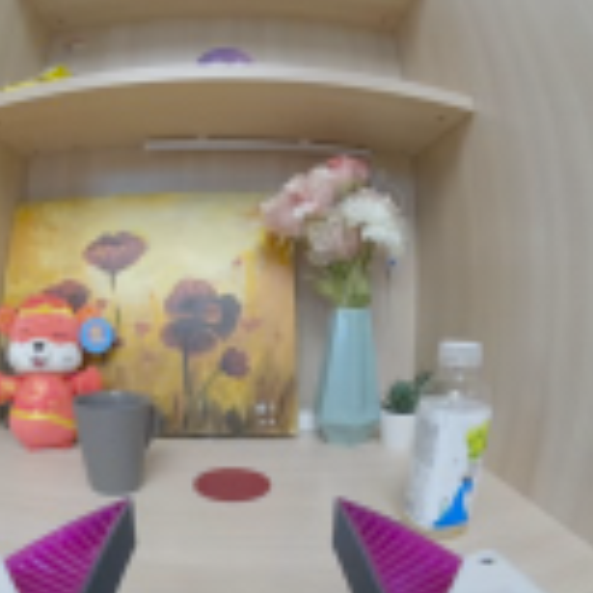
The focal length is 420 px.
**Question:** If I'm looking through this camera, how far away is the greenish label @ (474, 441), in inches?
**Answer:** Around 12.9 inches.

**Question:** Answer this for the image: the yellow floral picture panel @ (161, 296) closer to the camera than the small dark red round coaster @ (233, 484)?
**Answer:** no

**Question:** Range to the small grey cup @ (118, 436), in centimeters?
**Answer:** Estimated at 38.3 centimeters.

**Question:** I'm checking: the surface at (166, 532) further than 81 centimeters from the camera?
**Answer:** no

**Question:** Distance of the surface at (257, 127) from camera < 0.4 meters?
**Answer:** no

